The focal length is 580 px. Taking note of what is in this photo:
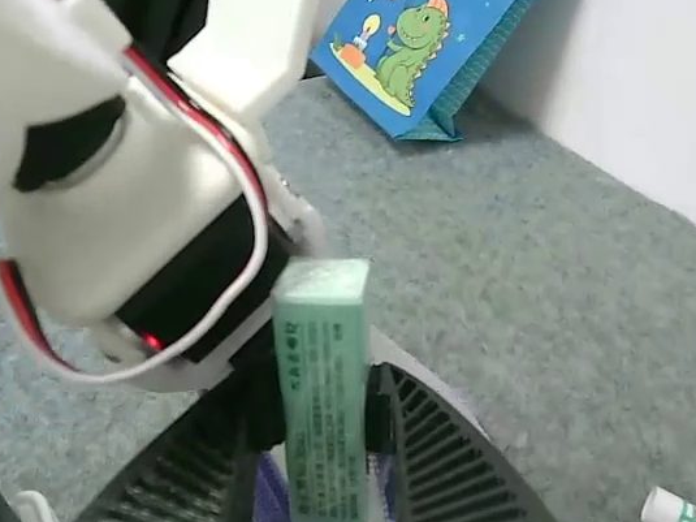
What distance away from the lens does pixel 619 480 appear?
0.300 m

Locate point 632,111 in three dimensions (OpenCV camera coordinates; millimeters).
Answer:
(247, -130, 506)

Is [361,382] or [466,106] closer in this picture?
[361,382]

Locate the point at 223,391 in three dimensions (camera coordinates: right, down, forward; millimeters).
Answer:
(-23, 24, 107)

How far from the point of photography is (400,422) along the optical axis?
10.3 cm

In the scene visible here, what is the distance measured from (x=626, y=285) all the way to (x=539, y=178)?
0.131 m

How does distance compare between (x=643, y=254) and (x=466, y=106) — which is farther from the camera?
(x=466, y=106)

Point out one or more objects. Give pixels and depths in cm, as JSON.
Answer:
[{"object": "eraser", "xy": [318, 398], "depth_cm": 11.1}]

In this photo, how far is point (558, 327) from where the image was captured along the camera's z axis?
0.376 m

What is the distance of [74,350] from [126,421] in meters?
0.062

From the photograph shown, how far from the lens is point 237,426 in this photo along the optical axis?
10.0cm

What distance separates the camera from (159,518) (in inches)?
3.18

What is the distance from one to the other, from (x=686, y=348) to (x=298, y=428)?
0.338m

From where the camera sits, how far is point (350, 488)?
0.118 meters

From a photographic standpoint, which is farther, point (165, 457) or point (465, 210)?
point (465, 210)

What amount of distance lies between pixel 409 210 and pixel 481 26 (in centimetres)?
18.1

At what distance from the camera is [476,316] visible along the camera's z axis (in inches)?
14.92

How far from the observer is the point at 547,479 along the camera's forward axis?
30.0 cm
